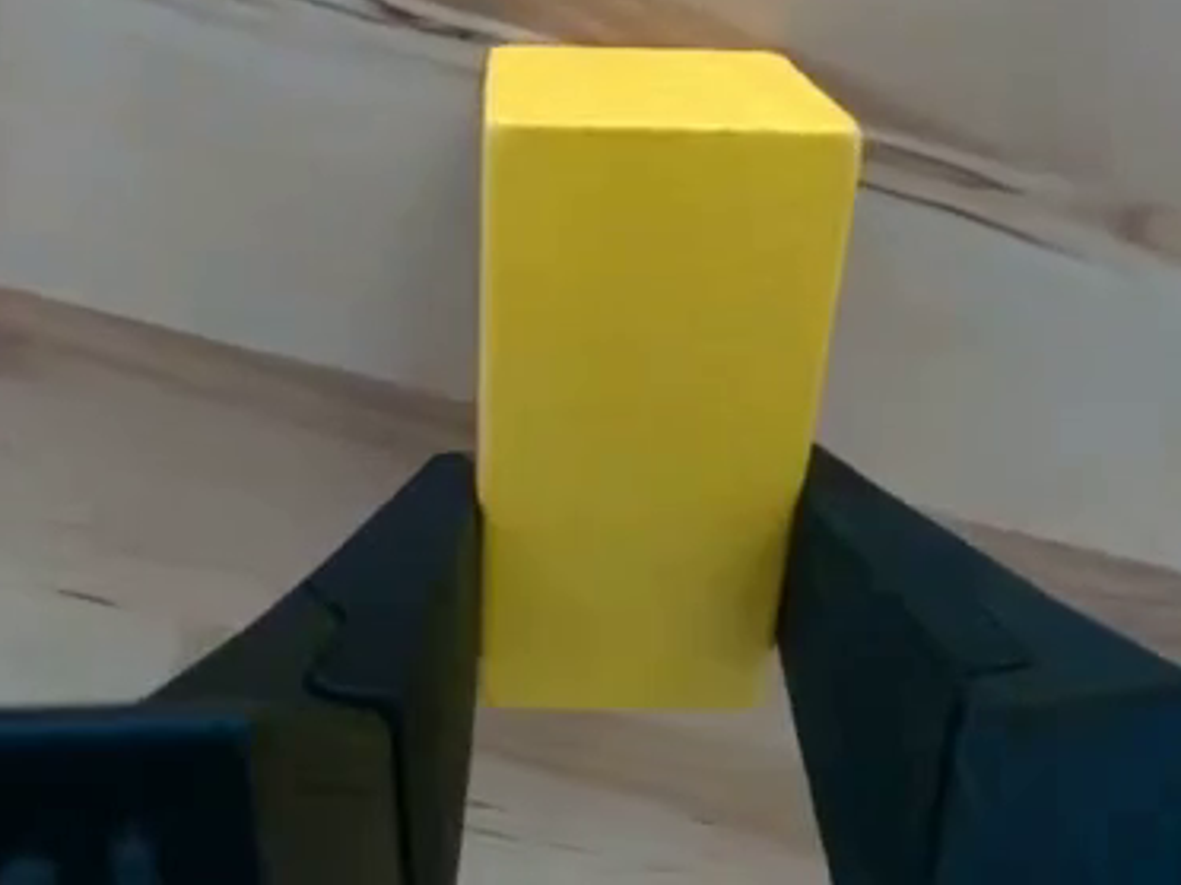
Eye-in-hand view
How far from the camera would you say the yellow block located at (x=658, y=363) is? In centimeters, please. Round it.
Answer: Maybe 9 cm.
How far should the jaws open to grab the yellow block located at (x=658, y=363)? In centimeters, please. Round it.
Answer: I'd estimate 3 cm.
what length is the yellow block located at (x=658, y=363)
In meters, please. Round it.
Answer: My estimate is 0.06 m.
